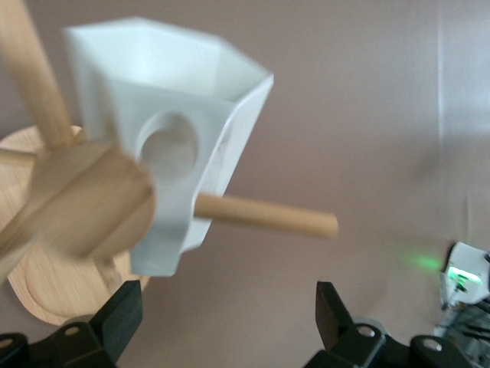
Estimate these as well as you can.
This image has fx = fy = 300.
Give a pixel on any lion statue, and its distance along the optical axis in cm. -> I can't find the lion statue in this picture.
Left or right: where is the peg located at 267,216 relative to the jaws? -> Right.
